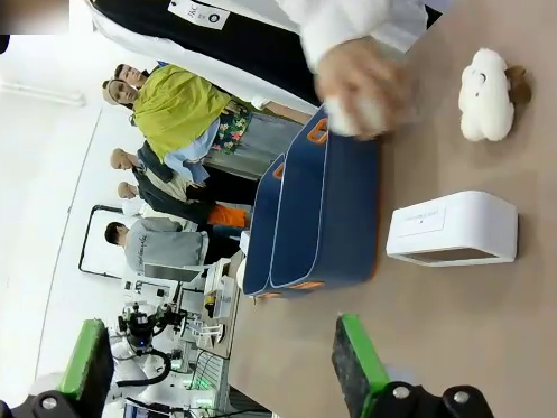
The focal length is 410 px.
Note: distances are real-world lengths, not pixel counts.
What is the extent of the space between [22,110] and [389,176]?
566.7cm

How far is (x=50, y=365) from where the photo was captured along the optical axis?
4.119 meters

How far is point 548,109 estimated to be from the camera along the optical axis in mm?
308

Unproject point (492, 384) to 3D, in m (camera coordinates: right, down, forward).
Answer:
(0.192, 0.154, 0.304)

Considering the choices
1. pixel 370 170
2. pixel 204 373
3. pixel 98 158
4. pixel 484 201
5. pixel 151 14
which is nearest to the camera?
pixel 484 201

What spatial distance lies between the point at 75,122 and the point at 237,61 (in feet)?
16.918

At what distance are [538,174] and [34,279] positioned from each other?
16.958ft

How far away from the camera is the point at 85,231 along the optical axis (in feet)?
15.716

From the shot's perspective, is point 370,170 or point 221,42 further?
point 221,42

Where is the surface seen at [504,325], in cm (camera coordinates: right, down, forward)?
(20.1, 10.2, 31.2)

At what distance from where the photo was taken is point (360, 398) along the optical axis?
10.6cm

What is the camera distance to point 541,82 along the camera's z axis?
318 mm

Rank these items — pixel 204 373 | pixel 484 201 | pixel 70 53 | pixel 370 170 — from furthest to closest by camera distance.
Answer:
pixel 70 53 > pixel 204 373 > pixel 370 170 > pixel 484 201

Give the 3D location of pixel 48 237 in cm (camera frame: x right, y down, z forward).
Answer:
(-285.3, 34.7, 451.1)

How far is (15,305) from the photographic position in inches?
160.55

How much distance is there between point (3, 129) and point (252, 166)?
407.8 cm

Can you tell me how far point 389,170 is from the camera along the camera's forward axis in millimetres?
578

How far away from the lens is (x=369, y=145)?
1.976 ft

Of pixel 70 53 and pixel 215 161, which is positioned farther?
pixel 70 53

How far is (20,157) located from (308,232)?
16.991 feet

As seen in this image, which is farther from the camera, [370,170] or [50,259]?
[50,259]

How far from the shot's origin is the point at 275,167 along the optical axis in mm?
894

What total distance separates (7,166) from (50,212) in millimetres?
883
